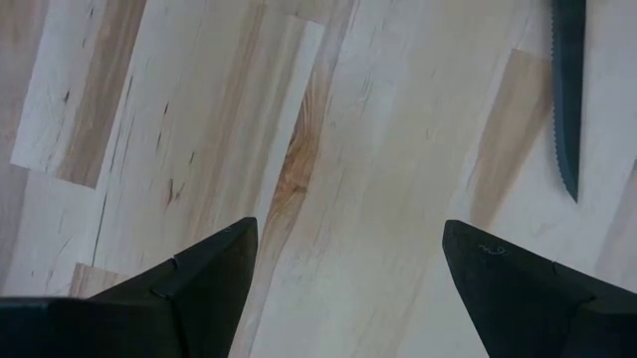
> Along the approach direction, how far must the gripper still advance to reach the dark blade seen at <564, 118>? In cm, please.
Looks like 7.1 centimetres.
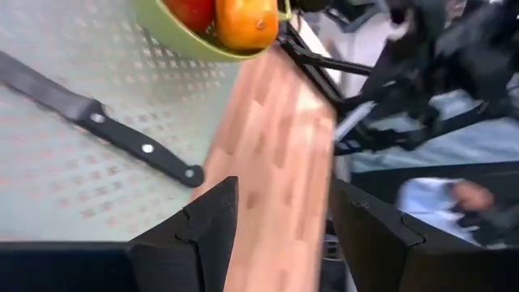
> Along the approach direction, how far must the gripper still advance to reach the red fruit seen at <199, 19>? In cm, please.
Looks like 12.1 centimetres.
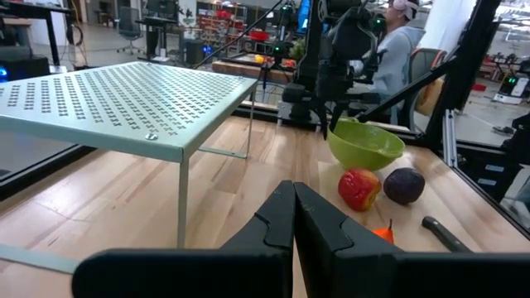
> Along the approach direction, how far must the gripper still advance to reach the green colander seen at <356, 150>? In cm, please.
Looks like 35.4 centimetres.
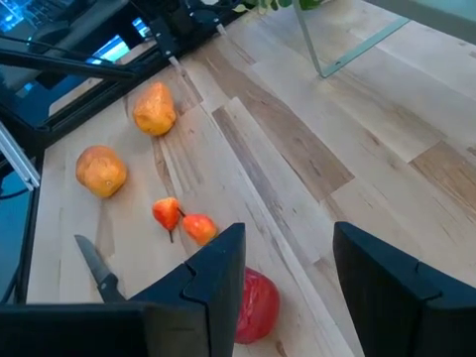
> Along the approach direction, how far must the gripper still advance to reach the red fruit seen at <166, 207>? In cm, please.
Looks like 22.5 centimetres.
